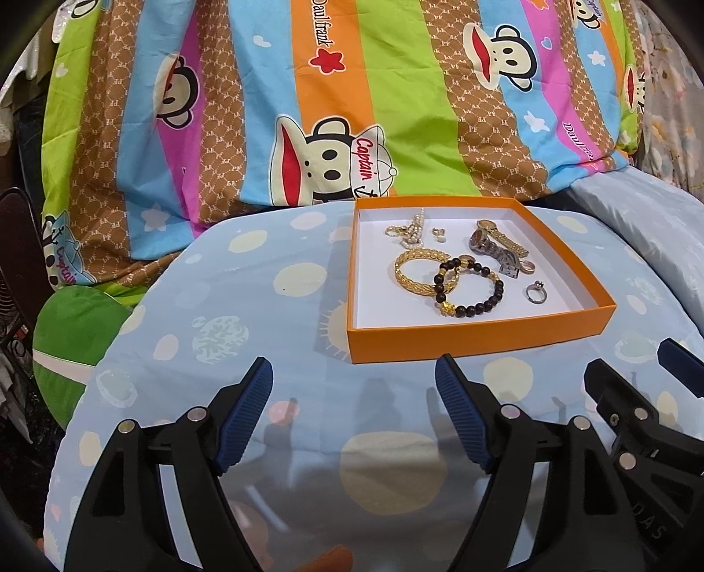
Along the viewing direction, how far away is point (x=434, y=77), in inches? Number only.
15
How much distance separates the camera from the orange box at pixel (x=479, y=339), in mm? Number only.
149
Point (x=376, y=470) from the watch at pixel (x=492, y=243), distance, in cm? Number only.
23
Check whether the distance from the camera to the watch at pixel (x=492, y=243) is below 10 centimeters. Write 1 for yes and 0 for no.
0
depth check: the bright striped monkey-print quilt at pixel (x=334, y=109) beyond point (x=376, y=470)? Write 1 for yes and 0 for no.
1
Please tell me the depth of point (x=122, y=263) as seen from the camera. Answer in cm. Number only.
39
